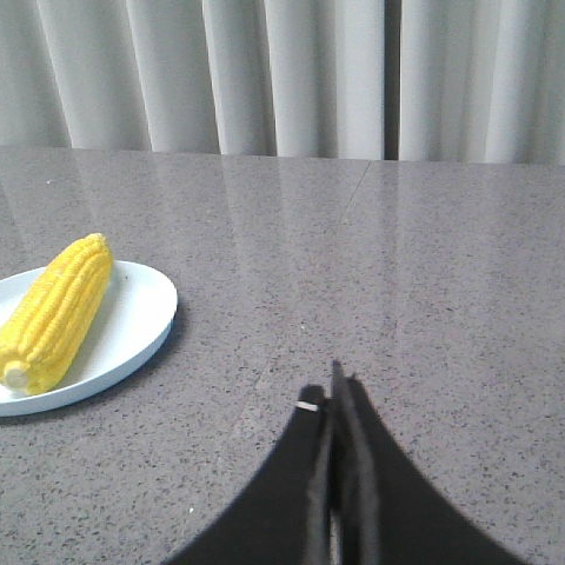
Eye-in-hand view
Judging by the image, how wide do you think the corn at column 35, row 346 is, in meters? 0.049
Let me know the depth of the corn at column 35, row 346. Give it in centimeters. 37.2
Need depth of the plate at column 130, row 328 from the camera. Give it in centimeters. 45.0
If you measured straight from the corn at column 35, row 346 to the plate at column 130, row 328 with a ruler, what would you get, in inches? 3.3
